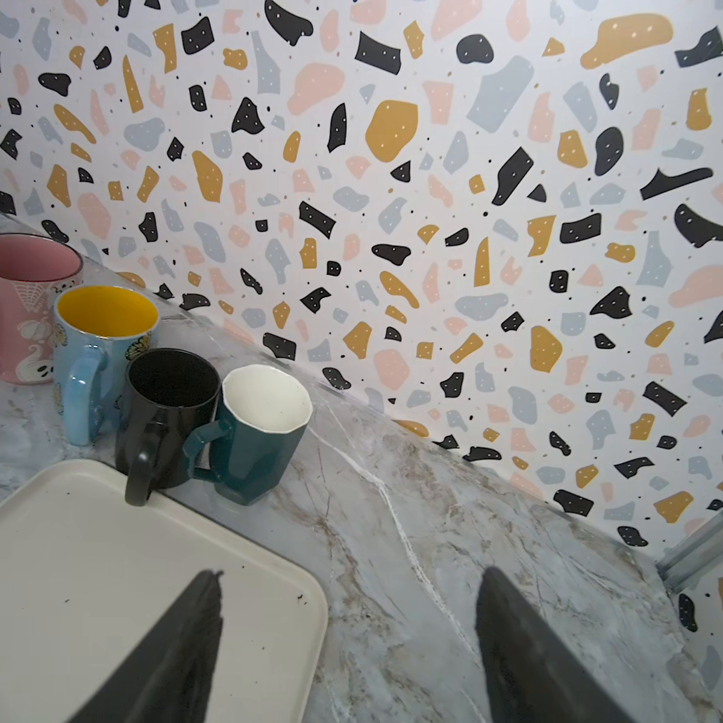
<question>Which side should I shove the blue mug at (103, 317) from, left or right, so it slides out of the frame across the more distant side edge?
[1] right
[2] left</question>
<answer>[2]</answer>
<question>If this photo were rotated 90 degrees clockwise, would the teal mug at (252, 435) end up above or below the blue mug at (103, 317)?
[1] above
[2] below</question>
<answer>[2]</answer>
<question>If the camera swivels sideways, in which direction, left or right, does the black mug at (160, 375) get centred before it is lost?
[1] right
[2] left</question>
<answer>[2]</answer>
